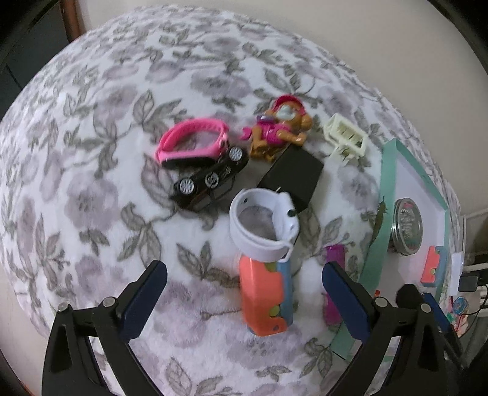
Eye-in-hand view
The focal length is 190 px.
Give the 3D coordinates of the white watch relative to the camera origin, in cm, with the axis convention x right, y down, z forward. (1.2, 2.6, 11.7)
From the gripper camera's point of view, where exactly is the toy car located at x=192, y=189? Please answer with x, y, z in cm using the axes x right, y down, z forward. (-3.5, -1.4, 12.5)
